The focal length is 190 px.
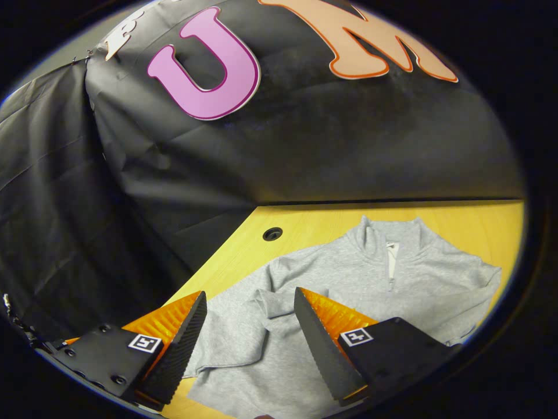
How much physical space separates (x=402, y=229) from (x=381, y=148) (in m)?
0.187

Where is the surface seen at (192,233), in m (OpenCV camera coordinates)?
(-0.306, 0.096, 0.611)

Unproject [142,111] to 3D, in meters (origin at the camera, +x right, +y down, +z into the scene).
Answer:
(-0.343, -0.304, 0.326)

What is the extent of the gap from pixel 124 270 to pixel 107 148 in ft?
1.875

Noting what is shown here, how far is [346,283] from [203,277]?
339 mm

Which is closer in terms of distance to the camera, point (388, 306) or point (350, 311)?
point (350, 311)

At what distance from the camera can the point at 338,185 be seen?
42.1 cm

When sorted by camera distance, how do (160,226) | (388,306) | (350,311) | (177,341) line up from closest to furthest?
1. (177,341)
2. (350,311)
3. (388,306)
4. (160,226)

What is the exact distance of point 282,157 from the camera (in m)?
0.410

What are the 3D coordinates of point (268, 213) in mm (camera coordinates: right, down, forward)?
(-32, 13, 567)

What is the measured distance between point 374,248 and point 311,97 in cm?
33.6

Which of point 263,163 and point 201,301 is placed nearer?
point 201,301

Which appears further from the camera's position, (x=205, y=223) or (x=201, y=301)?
(x=205, y=223)

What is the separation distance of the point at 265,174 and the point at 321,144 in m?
0.161

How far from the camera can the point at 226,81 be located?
0.288 metres

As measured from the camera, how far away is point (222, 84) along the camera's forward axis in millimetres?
293

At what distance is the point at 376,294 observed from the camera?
23.2 cm

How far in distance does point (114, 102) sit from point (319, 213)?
0.710 meters

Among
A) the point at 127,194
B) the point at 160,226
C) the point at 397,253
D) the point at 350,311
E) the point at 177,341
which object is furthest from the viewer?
the point at 160,226

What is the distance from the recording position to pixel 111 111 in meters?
0.305

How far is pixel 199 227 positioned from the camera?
595 mm

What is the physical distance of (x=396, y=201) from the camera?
0.411 meters

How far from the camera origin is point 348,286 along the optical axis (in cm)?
27.0
